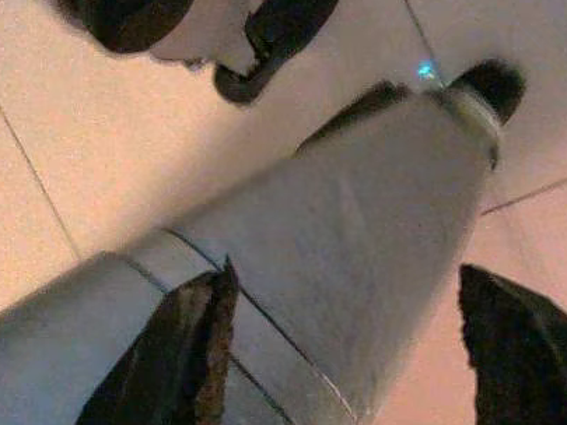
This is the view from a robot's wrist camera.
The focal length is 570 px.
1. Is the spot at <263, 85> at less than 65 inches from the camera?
Yep
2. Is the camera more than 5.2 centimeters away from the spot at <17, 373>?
Yep
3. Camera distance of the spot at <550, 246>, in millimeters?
Depth: 608 millimeters.
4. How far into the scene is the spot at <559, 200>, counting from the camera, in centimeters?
That's 59.4 centimeters.
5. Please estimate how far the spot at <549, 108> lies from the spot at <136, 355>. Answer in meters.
I'd say 0.579 meters.
